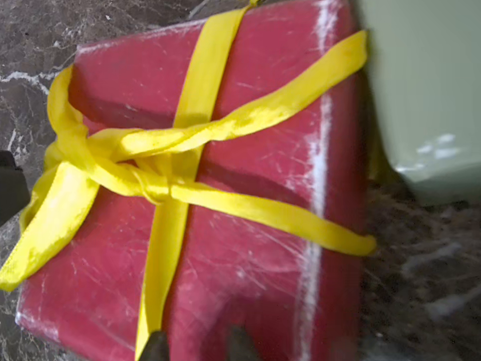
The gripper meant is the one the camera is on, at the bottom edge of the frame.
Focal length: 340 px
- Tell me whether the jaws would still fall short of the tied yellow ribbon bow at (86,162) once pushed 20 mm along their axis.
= Yes.
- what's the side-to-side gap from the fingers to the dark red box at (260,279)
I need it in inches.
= right by 0.7
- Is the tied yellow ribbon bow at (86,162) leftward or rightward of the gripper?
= left
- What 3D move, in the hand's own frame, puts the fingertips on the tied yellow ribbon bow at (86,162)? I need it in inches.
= left by 1.6 / up by 1.2 / forward by 1.8
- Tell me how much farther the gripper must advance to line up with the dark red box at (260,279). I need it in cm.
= 1.1
